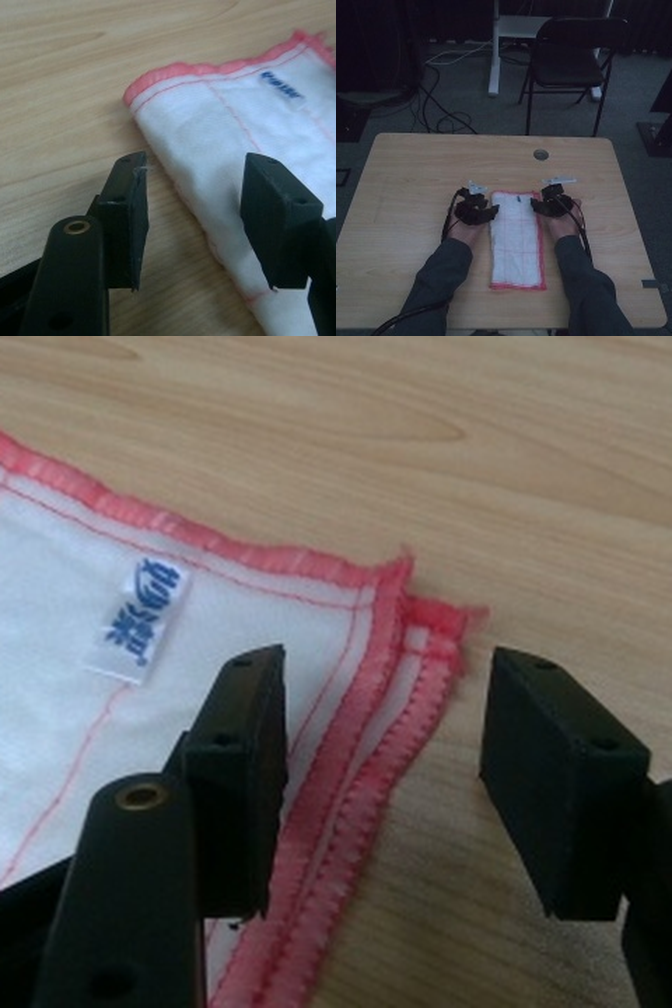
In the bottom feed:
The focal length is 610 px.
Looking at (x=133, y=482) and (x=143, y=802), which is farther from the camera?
(x=133, y=482)

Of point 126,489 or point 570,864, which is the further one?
point 126,489

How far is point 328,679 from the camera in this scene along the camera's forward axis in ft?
0.406

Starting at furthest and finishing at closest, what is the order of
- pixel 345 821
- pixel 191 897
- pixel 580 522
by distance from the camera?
pixel 580 522, pixel 345 821, pixel 191 897

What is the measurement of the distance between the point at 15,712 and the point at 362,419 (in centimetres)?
11.0

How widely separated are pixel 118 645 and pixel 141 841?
0.068 m

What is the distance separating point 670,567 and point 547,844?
3.36 inches

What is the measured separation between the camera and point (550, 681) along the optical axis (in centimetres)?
8.3

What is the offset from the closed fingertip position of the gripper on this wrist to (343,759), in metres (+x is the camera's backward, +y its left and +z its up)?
(-0.004, 0.006, -0.010)

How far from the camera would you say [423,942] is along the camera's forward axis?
103 mm

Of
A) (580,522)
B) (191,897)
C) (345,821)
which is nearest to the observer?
(191,897)

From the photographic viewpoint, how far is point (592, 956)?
0.100 m

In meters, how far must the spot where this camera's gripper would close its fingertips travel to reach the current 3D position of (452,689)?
0.020

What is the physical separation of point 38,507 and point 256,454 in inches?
2.16

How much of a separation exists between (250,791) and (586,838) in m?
0.040

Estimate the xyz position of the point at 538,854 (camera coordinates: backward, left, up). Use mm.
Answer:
(-79, -26, -24)

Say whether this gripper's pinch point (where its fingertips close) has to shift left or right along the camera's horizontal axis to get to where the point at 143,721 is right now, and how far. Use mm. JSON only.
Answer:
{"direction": "left", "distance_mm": 44}

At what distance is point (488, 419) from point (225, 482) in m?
0.069

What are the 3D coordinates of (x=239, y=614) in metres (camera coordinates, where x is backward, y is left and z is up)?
(-0.128, 0.020, 0.012)

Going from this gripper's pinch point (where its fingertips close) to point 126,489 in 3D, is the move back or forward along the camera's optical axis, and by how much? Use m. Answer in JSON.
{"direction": "forward", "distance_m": 0.041}

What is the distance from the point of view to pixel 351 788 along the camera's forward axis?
115 mm

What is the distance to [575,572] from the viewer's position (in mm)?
134

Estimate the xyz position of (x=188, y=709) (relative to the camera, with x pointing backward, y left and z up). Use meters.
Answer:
(-0.109, 0.026, -0.007)

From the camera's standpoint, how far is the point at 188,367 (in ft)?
0.567

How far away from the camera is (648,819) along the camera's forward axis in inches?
2.67

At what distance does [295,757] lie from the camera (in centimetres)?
11.7

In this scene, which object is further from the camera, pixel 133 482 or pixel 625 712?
pixel 133 482
